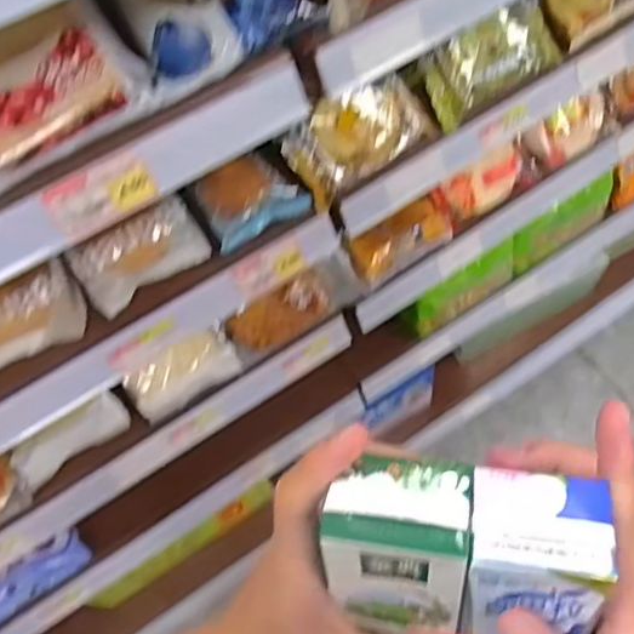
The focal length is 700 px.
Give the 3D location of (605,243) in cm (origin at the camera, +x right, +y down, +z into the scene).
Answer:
(55.7, -14.3, 131.2)

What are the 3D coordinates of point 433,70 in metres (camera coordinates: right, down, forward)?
(0.117, -0.248, 0.678)

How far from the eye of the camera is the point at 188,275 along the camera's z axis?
0.647m

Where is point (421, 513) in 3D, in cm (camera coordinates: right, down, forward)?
(3.9, 7.2, 26.2)

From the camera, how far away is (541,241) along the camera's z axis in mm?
1100

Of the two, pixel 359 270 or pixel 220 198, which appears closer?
pixel 220 198

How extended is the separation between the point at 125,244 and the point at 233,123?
0.193m

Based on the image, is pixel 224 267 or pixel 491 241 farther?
pixel 491 241

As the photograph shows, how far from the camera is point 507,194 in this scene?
90.3cm

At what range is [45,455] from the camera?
0.781m

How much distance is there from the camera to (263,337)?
2.796 ft

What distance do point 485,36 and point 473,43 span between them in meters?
0.017

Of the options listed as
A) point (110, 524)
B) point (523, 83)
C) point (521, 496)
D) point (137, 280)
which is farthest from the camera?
point (110, 524)

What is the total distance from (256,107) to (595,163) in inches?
25.27

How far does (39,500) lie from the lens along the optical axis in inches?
31.78

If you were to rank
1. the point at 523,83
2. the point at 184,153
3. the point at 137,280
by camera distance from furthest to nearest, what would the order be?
the point at 523,83 > the point at 137,280 > the point at 184,153

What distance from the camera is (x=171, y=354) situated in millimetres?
797

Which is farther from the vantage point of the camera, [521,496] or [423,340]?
[423,340]

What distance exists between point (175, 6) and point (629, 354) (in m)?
1.392

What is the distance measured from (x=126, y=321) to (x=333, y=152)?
0.814 feet

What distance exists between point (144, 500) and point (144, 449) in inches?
10.78

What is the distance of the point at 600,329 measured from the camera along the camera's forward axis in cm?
153.6

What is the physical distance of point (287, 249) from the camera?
0.668 metres
